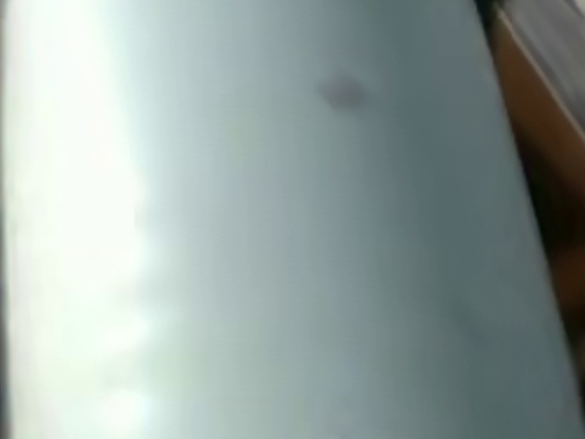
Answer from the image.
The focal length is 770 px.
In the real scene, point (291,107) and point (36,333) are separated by 0.035m, point to point.
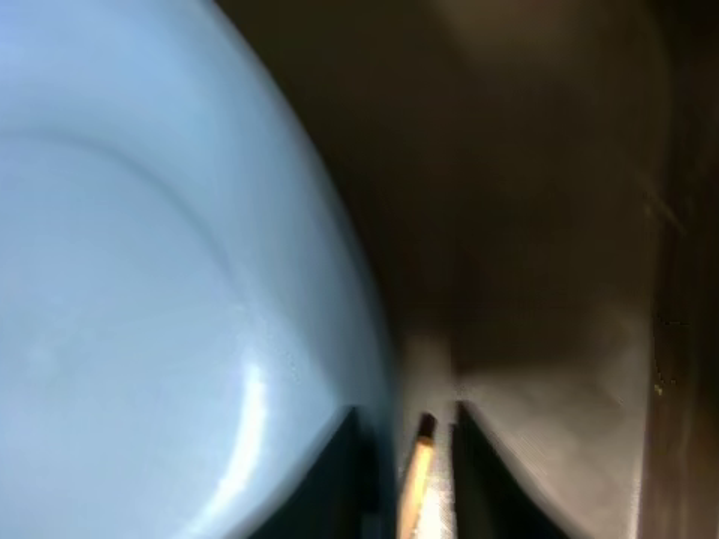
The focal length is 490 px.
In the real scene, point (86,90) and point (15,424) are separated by 0.090m, point to point.
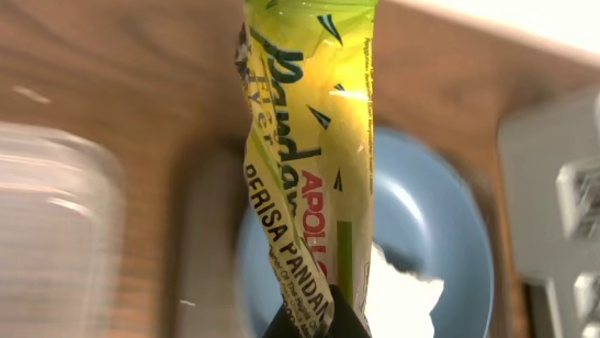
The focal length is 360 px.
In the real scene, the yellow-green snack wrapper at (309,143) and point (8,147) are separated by 0.239m, point to point.
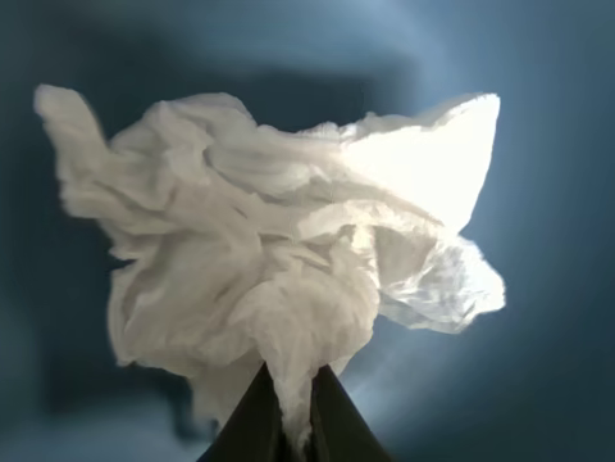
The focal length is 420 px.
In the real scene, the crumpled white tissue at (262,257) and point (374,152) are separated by 0.039m, point to point.
